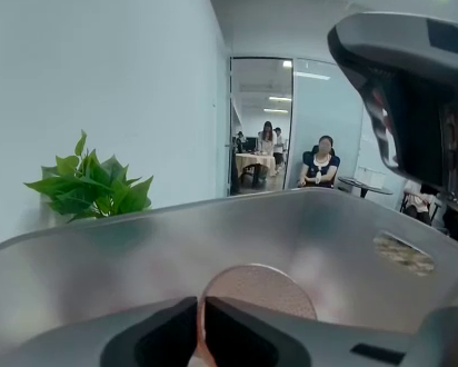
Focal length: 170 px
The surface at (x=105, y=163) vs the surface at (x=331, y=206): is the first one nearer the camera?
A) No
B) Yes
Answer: A) No
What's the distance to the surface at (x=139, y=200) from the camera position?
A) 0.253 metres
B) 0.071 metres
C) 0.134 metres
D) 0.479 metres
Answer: A) 0.253 metres
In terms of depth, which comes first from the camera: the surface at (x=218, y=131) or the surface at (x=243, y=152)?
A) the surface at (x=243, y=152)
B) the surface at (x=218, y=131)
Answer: B) the surface at (x=218, y=131)
